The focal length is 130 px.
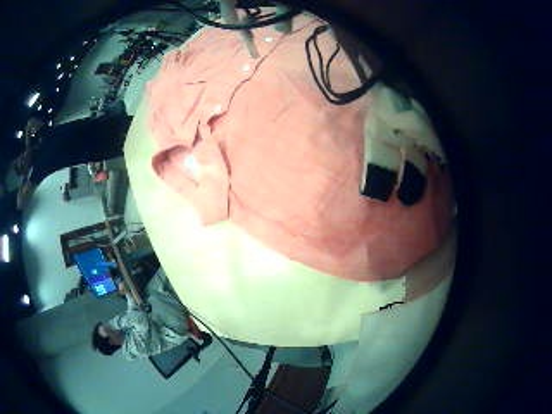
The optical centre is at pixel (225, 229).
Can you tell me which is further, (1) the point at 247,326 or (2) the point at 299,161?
(1) the point at 247,326

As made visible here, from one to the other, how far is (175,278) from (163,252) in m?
0.082

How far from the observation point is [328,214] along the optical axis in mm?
96

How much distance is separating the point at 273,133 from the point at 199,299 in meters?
0.349

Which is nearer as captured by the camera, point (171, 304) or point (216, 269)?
point (216, 269)

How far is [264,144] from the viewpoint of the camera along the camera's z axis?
0.388ft

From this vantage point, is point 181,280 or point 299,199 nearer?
point 299,199

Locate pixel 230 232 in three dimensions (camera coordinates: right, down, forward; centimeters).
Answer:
(0.7, 0.4, 18.4)

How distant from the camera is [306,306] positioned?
0.142m

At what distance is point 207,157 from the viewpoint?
156 millimetres

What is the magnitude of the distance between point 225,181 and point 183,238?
15.7 centimetres

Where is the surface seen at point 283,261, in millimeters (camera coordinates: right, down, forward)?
(71, 39, 148)

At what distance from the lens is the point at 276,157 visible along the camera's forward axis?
11.4 centimetres

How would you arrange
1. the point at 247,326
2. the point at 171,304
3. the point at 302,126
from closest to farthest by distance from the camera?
1. the point at 302,126
2. the point at 247,326
3. the point at 171,304

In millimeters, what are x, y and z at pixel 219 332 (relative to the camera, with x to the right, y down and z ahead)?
(-15, 278, 291)

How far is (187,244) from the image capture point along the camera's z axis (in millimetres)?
255

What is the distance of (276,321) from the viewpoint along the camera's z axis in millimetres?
176

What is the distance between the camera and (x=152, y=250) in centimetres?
107.8

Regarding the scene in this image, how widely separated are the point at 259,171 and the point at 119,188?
3.732 metres

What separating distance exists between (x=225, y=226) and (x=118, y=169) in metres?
3.263

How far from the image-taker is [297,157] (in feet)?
0.343

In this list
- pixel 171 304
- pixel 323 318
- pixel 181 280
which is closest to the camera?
pixel 323 318

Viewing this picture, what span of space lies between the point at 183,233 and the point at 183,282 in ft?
0.475
